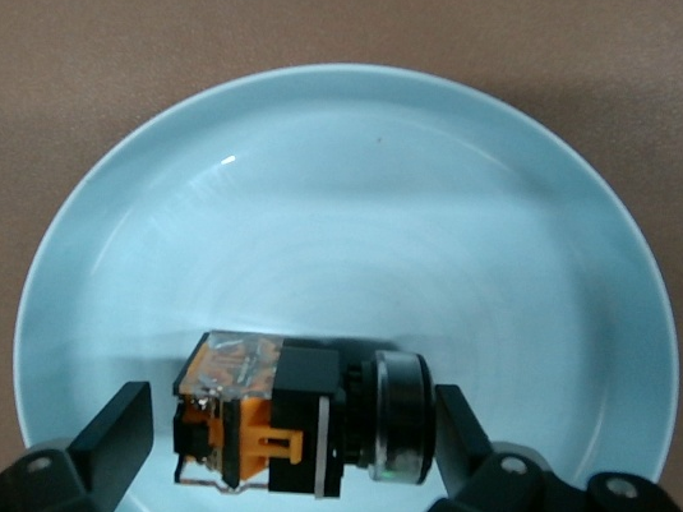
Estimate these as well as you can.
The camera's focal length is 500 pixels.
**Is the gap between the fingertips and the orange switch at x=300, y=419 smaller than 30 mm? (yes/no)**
No.

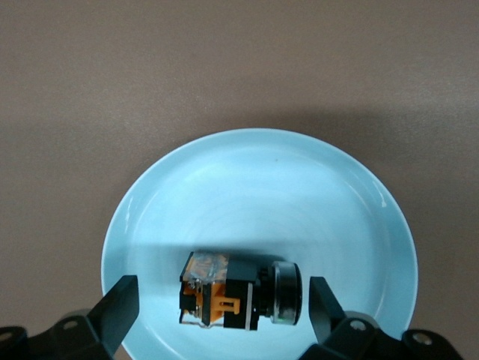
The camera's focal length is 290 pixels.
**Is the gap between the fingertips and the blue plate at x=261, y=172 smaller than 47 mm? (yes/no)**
No.

